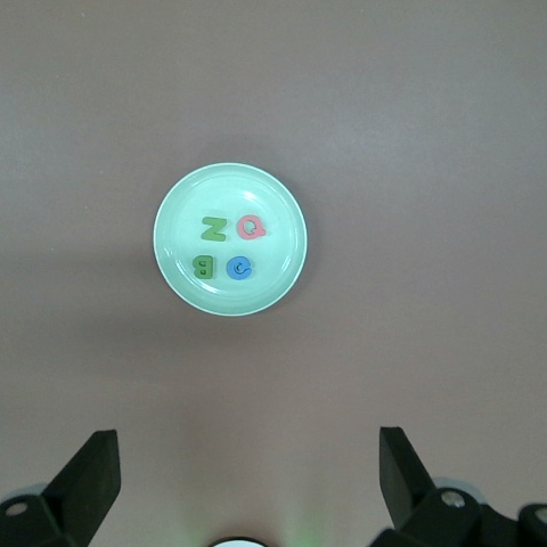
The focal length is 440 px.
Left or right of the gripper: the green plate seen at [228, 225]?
Left.

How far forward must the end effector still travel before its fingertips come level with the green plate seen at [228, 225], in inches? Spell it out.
Seventeen inches.

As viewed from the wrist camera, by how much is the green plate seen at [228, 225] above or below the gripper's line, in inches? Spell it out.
Up by three inches.

